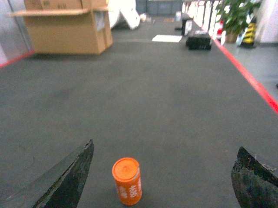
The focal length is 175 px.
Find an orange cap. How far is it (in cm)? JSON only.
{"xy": [127, 181], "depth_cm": 27.6}
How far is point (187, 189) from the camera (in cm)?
34.4
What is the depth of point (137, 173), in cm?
28.6
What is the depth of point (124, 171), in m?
0.29
